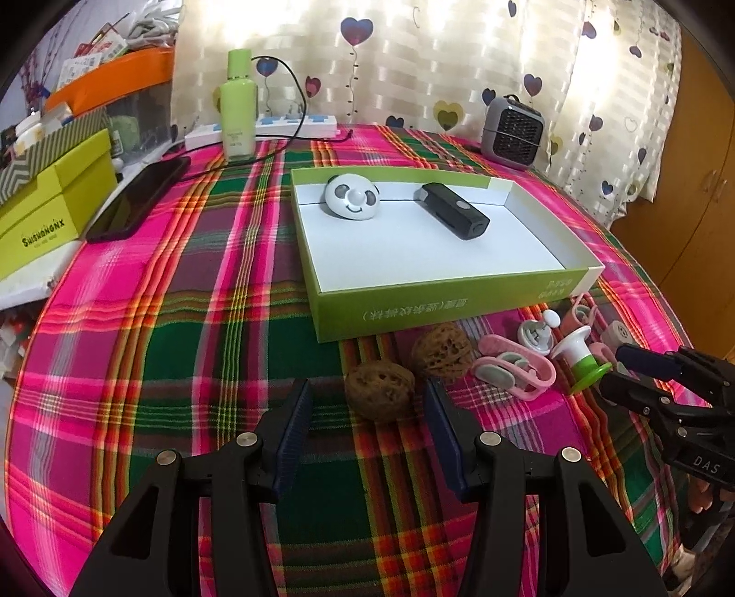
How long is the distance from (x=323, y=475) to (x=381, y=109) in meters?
0.618

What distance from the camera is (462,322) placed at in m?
0.165

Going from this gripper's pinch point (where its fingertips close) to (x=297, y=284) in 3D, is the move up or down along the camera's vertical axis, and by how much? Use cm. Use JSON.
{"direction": "up", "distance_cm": 5.2}

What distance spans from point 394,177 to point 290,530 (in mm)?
260

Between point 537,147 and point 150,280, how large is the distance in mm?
599

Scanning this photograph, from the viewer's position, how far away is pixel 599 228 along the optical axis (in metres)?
0.342

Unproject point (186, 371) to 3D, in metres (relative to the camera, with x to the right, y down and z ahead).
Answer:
(-0.093, 0.030, 0.121)

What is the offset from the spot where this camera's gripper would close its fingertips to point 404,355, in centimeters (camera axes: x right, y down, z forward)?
(2.0, -1.2, 1.6)

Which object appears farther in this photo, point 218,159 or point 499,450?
point 218,159

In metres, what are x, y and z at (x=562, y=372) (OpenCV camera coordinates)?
(0.126, 0.039, 0.148)

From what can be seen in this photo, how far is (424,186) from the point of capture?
0.768ft

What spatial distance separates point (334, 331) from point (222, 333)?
6.3 centimetres

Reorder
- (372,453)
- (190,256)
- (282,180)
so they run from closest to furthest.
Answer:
(372,453) < (190,256) < (282,180)

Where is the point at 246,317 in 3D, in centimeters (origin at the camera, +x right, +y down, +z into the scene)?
(-6.7, 0.3, 14.9)

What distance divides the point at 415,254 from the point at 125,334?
0.206 metres

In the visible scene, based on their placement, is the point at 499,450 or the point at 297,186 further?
the point at 297,186

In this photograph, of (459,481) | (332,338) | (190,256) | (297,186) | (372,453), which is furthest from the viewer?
(297,186)

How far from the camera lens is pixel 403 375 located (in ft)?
0.378

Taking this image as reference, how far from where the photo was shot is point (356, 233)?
8.19 inches

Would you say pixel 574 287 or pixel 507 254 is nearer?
pixel 574 287

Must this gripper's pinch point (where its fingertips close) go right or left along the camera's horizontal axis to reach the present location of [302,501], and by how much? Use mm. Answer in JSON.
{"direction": "left", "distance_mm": 26}

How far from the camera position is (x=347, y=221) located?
217 mm

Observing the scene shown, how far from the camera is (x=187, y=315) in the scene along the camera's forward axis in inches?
5.64

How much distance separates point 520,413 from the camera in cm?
12.9

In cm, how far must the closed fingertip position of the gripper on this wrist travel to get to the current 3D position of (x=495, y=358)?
6.6

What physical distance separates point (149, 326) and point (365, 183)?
19.0cm

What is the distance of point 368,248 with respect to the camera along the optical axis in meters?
0.197
